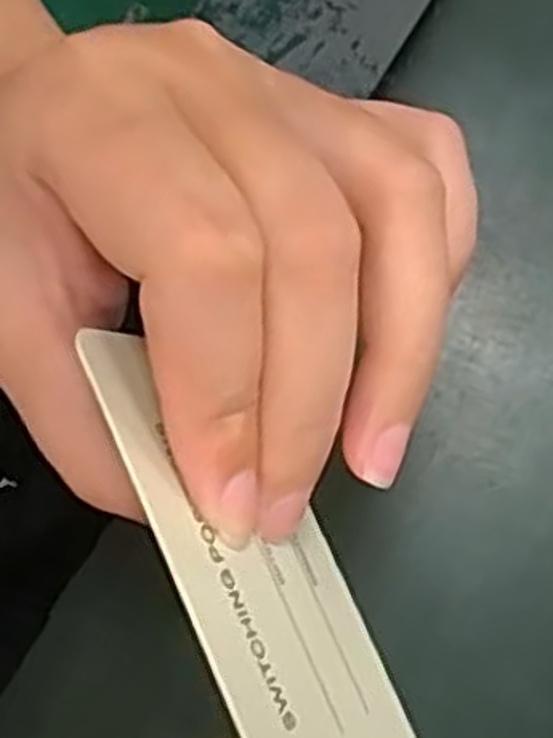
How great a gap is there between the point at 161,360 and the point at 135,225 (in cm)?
2.0

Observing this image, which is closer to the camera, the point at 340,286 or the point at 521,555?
the point at 340,286

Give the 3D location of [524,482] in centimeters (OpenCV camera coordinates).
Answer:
(6.8, 3.1, 28.0)

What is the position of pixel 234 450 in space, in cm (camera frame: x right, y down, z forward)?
(-0.6, 1.3, 16.2)

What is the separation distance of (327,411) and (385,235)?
0.099 ft

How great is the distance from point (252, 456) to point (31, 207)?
0.189ft

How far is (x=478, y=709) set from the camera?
10.52 inches

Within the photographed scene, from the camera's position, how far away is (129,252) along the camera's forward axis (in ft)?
0.495

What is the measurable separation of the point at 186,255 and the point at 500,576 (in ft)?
0.536

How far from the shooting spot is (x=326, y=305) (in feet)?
0.516

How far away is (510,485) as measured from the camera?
28.0cm

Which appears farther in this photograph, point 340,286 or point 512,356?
point 512,356

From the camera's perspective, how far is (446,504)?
280 mm

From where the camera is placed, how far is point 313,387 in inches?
6.42

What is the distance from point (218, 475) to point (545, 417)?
14.8cm

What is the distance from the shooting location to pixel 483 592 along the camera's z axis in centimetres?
27.4

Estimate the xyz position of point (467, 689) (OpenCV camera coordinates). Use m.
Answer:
(0.050, 0.084, 0.268)

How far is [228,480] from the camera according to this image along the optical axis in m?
0.163

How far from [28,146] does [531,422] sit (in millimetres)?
167

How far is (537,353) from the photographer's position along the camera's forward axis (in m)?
0.287
